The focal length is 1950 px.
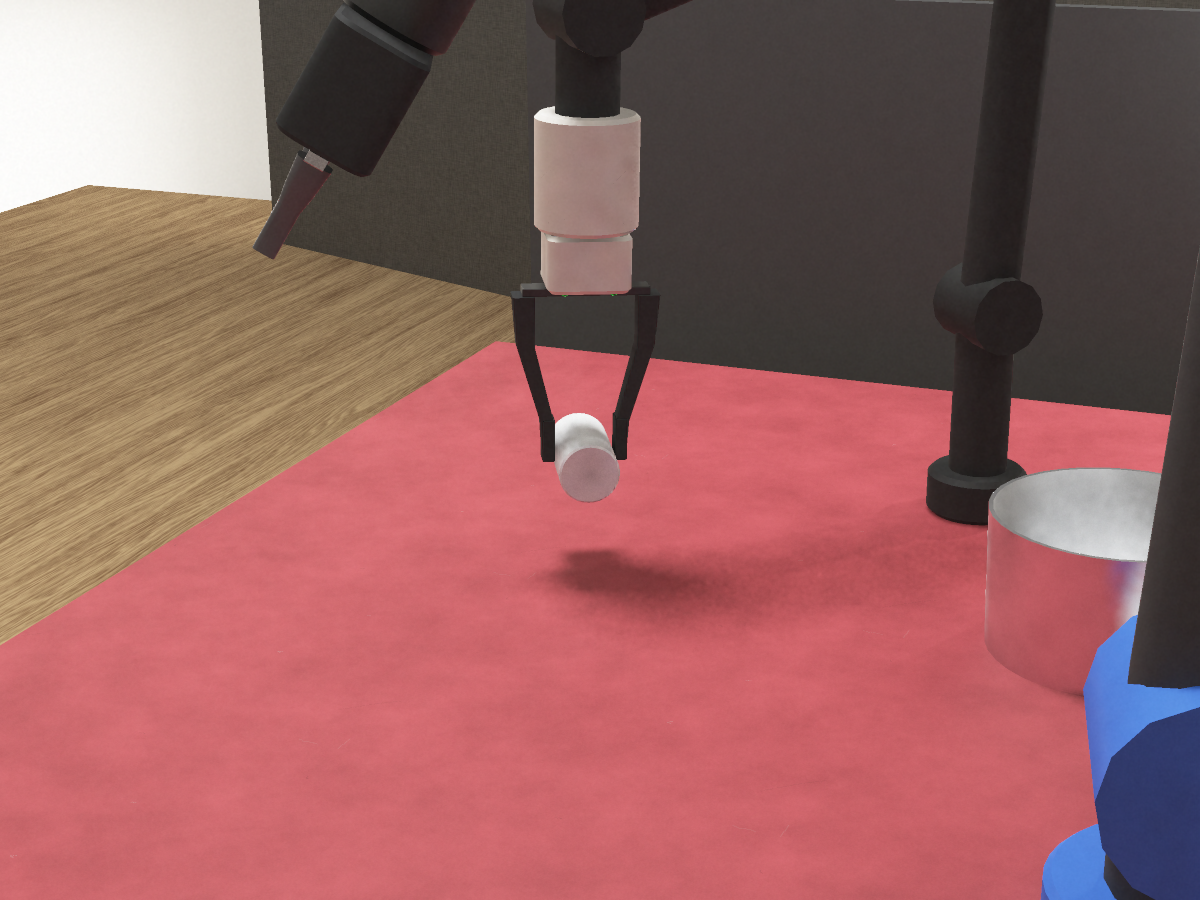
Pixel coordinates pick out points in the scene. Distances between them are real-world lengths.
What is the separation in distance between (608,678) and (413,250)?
15.360ft

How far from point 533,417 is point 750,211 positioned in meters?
0.36

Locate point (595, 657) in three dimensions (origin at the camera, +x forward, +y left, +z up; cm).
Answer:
(128.1, 0.3, -13.6)

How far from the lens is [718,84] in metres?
1.93

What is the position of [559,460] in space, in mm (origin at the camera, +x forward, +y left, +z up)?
(1370, 28, -7)

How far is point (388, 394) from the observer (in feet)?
15.58

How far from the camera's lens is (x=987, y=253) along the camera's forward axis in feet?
4.73

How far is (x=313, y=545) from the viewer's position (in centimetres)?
146.8

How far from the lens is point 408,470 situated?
5.324 feet

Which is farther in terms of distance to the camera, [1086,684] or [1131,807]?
[1086,684]

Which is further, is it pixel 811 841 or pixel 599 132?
pixel 599 132

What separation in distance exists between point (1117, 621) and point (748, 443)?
1.743 feet

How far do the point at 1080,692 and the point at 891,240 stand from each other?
779 millimetres

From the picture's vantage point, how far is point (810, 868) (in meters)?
1.03

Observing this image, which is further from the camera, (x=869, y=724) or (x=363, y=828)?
(x=869, y=724)

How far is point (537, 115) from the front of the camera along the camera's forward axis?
131.2cm

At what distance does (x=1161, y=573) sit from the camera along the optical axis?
88.4cm

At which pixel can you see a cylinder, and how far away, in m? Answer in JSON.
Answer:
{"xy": [585, 458], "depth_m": 1.359}
